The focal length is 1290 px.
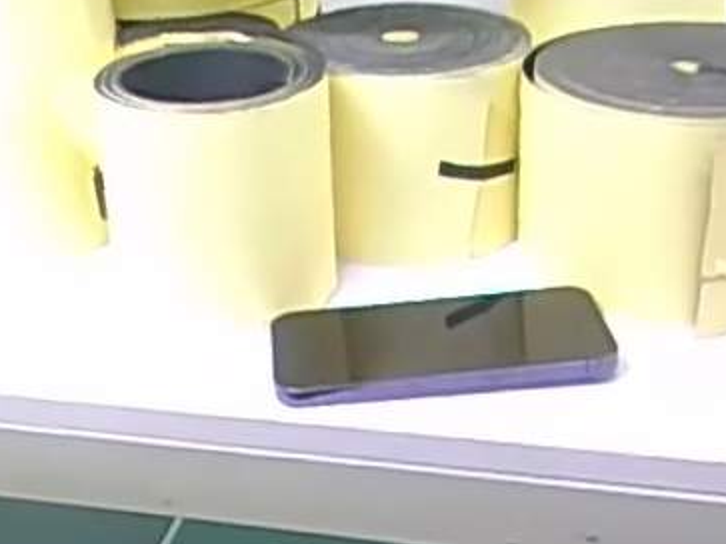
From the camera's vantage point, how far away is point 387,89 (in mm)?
599

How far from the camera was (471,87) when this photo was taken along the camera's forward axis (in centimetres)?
61.1

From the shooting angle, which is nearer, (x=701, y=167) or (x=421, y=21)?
(x=701, y=167)

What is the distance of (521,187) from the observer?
63.7 centimetres

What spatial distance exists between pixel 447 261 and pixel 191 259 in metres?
0.130

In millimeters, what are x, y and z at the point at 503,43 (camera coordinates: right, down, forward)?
(70, -114, 644)

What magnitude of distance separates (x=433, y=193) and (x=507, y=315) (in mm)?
85

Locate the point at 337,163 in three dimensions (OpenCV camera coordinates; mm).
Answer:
(-12, -52, 612)

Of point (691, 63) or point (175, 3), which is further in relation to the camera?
point (175, 3)

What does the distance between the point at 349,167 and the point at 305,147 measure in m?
0.030

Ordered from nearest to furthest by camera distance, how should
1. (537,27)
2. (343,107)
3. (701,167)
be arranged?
1. (701,167)
2. (343,107)
3. (537,27)

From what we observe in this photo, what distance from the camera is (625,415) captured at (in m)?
0.557

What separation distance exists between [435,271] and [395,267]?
0.020 m

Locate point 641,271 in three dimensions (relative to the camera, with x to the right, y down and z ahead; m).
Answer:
(0.125, -0.001, 0.581)

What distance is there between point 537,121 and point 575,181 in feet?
0.118

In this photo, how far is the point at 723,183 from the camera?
0.533 m

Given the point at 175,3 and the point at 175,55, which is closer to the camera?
the point at 175,55

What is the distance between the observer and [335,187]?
618 mm

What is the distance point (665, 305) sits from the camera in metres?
0.576

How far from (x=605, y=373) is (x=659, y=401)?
3.0cm

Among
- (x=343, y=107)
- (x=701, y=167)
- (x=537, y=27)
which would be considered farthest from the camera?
(x=537, y=27)

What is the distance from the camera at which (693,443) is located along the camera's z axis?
53.3 centimetres

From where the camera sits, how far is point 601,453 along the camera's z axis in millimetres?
546
